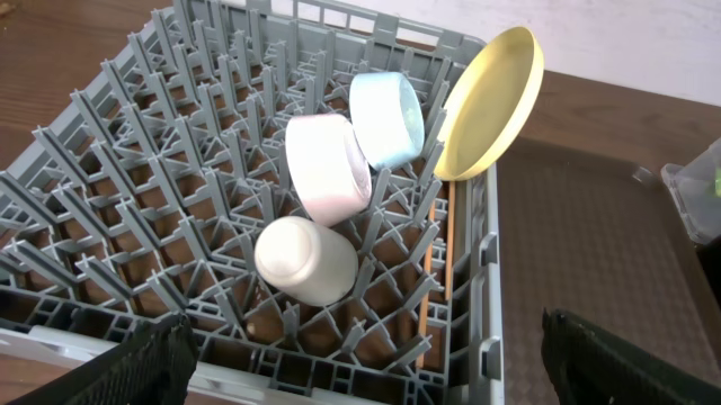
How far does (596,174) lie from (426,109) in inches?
10.67

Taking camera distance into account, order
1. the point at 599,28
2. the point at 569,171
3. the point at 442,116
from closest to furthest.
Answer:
the point at 442,116 < the point at 569,171 < the point at 599,28

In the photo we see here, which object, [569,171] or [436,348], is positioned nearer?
[436,348]

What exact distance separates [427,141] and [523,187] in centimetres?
15.7

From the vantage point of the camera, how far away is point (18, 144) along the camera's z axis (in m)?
0.42

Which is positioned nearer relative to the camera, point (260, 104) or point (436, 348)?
point (436, 348)

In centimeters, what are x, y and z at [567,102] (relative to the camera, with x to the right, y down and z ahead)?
(35.4, -17.5, 63.1)

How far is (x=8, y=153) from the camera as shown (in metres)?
0.42

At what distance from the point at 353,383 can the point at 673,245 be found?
18.37 inches

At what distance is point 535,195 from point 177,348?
1.650ft

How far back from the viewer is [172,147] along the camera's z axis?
0.43 meters

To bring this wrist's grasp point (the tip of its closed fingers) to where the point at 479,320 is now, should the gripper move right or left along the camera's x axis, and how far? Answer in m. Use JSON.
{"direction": "right", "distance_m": 0.105}

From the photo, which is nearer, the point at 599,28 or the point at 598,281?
the point at 598,281

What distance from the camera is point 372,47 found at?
0.54 metres

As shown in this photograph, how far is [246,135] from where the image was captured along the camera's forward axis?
1.546 ft

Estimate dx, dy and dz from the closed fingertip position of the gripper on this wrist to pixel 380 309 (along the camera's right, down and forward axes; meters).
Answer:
(0.018, 0.077, 0.283)

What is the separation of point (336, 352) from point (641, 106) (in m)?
0.70

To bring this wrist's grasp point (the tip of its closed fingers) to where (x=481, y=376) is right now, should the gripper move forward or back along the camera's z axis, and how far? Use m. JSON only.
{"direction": "forward", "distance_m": 0.192}

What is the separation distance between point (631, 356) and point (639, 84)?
0.81 metres

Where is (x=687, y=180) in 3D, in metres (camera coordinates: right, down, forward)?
(0.489, -0.034, 0.546)

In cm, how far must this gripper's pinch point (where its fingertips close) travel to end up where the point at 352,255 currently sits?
25.1

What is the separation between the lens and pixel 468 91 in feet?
1.57

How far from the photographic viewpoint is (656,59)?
0.64m

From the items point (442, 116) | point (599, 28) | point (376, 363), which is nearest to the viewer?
point (376, 363)

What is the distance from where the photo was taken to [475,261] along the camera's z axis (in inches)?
13.73

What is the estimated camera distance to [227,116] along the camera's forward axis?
48.7 cm

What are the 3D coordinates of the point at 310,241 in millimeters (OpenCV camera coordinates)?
(-41, 29, 282)
